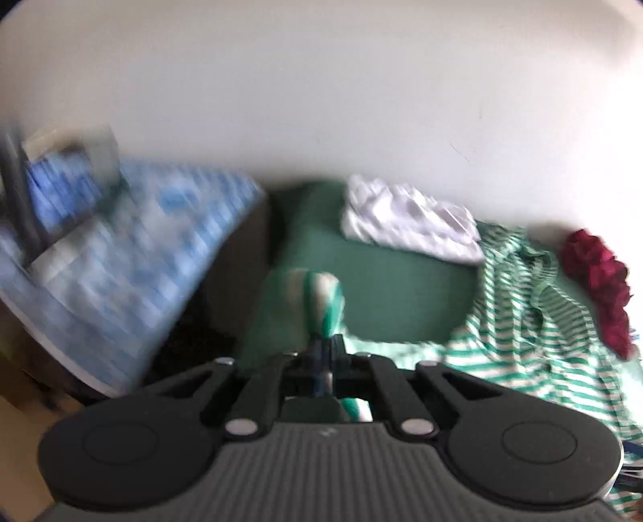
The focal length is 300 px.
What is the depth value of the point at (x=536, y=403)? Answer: About 6.0 cm
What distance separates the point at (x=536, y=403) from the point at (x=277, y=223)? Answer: About 69.0 cm
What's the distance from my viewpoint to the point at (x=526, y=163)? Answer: About 53.6 cm
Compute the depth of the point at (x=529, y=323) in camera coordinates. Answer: About 39.2 cm
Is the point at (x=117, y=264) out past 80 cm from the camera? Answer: Nope
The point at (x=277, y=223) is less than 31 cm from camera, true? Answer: Nope
